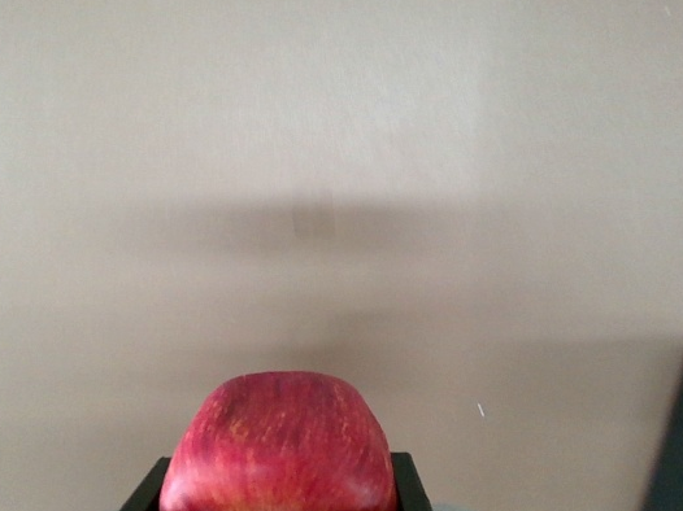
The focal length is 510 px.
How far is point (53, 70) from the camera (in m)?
0.272
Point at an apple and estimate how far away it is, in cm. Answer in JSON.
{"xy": [279, 492], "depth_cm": 11.0}
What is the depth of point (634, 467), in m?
0.315
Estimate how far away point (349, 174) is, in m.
0.280
